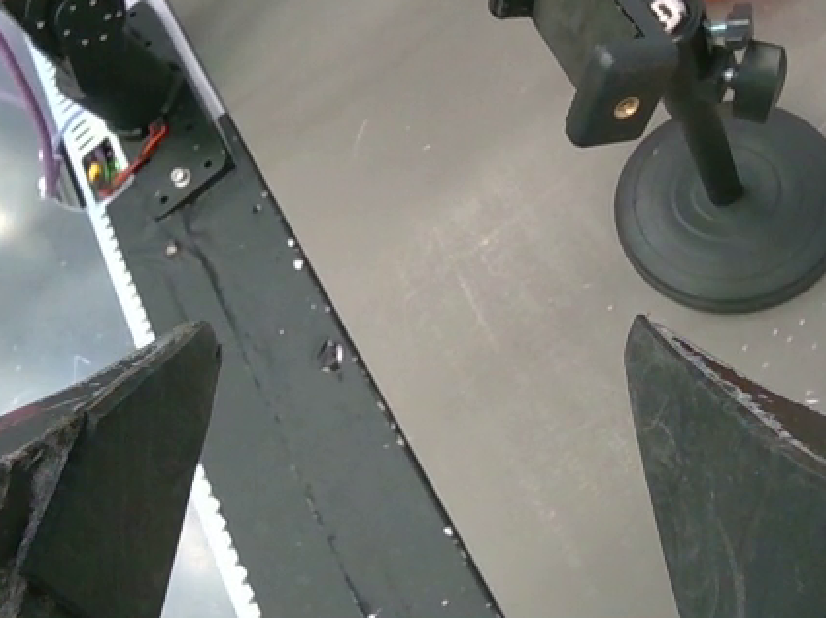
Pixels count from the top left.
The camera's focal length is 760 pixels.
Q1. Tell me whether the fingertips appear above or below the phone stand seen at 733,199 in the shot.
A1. below

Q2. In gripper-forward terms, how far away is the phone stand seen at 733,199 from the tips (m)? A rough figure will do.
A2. 0.17

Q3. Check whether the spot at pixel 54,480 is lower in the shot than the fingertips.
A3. yes

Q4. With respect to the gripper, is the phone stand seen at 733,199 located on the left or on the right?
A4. right

